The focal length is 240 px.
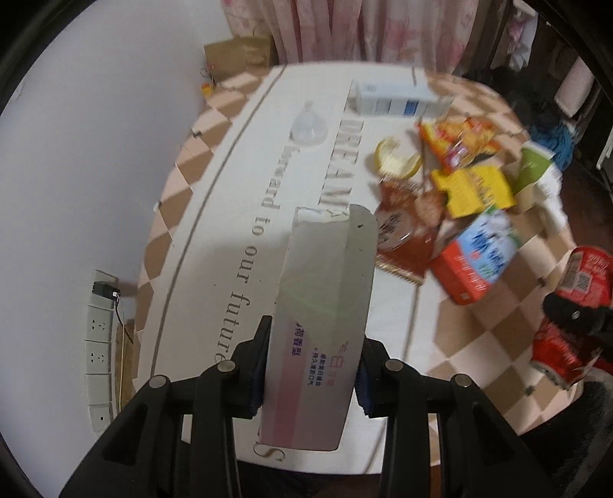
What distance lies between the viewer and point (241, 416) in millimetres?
65

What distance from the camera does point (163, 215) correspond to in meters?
0.24

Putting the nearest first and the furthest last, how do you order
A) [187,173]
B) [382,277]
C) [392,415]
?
1. [392,415]
2. [382,277]
3. [187,173]

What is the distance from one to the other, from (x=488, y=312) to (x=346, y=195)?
7.00 inches

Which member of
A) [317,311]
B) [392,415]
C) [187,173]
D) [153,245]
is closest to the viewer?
[392,415]

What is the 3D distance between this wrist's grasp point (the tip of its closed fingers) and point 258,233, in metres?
0.12

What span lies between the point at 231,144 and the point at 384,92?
20.1cm

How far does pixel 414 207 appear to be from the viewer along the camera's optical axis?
18.4 centimetres

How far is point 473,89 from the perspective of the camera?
265 mm

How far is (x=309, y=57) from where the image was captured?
607 mm

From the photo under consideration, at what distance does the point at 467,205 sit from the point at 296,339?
0.679 ft

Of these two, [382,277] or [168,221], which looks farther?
[168,221]

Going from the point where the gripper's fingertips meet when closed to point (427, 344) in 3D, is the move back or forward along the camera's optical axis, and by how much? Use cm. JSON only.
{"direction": "forward", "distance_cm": 3.9}

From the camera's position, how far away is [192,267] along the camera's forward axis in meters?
0.22

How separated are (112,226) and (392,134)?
2.206 ft

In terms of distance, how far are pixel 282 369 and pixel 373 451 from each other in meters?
0.15

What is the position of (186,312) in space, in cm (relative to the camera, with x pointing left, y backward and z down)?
(11.8, -20.2, 5.0)

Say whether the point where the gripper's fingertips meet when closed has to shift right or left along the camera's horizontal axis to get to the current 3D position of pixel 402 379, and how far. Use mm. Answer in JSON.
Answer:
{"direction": "right", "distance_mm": 32}

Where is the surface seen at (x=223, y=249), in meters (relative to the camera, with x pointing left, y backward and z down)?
(0.083, -0.217, -0.011)

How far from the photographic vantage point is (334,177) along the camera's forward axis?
0.23 meters

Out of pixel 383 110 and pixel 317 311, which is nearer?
pixel 317 311

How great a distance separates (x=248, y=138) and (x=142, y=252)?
56.0cm

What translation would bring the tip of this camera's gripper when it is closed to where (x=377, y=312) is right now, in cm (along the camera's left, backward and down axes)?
(-5.6, -5.3, 0.8)

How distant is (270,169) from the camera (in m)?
0.24

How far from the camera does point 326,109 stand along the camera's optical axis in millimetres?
263

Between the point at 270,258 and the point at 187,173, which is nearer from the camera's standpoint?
the point at 270,258

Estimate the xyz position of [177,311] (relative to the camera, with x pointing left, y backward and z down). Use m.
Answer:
(0.130, -0.203, 0.050)
